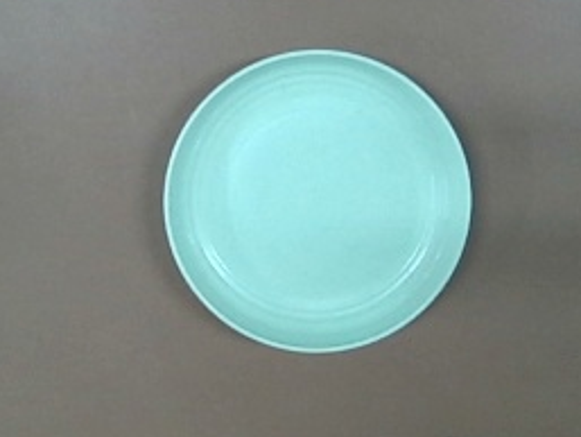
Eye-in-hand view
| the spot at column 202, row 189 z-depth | 583 mm |
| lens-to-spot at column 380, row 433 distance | 629 mm |
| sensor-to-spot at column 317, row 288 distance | 601 mm |
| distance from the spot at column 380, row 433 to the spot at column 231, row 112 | 248 mm |
